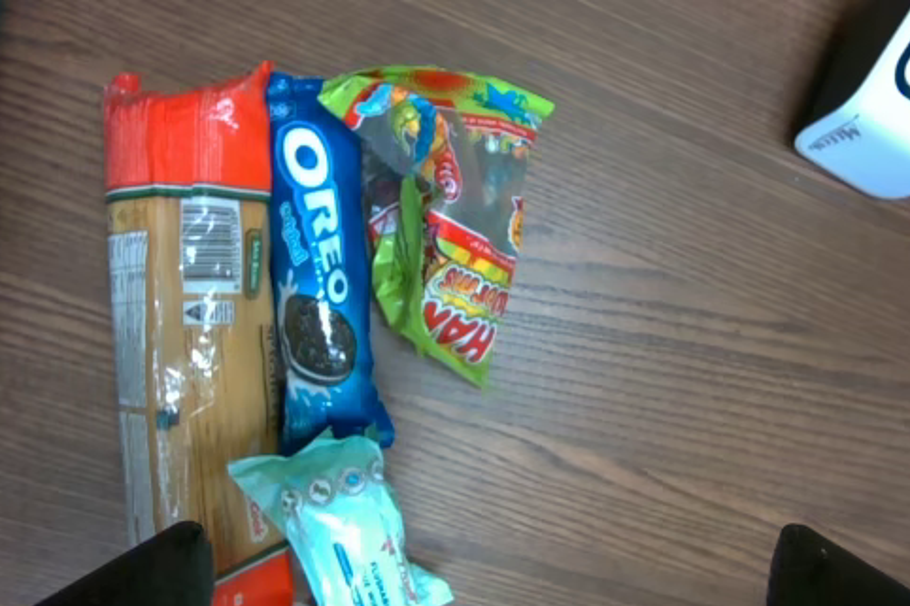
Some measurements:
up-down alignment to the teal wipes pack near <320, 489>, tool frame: 122 millimeters down
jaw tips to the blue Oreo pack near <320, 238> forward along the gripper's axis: 223 millimeters
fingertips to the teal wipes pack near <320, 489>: 217 millimeters
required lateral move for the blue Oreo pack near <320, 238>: Left
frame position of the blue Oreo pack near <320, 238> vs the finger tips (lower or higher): Higher
